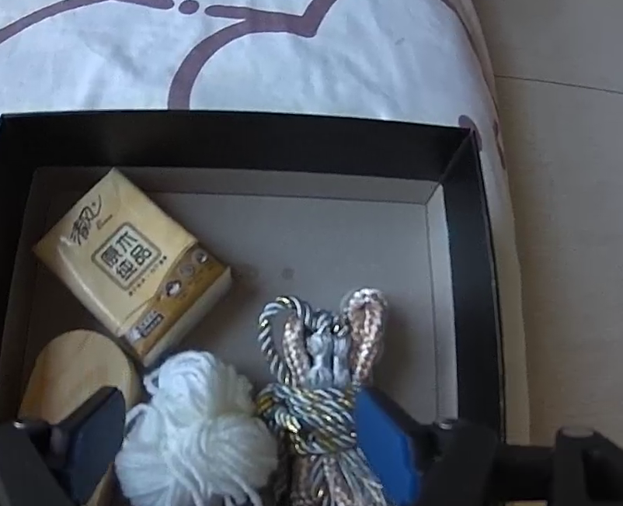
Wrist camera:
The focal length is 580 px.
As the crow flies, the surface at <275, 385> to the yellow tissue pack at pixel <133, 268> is 7.6 cm.
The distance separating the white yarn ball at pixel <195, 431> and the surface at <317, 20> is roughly 25.1 cm.
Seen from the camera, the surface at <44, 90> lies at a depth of 29.3 cm.
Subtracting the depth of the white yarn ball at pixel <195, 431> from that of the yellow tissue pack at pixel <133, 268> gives 3.7 cm.
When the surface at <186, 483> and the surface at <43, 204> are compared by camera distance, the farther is the surface at <43, 204>.
